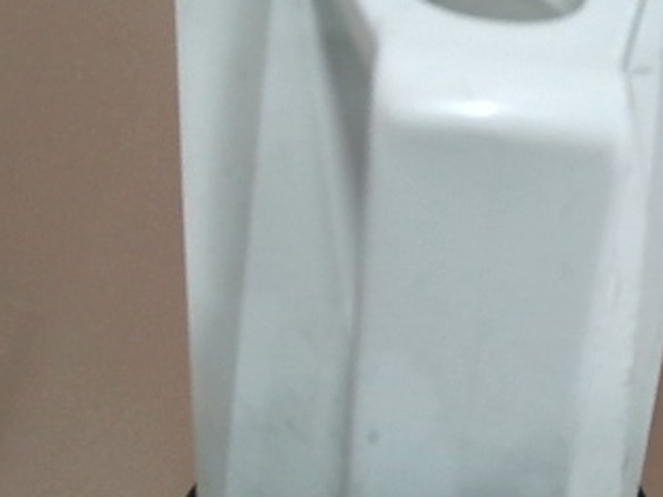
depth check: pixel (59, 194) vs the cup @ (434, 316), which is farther pixel (59, 194)
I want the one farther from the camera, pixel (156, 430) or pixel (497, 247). pixel (156, 430)
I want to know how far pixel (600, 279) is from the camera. 9 cm
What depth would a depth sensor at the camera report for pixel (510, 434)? 10 cm
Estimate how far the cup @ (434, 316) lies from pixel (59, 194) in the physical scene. 49 cm
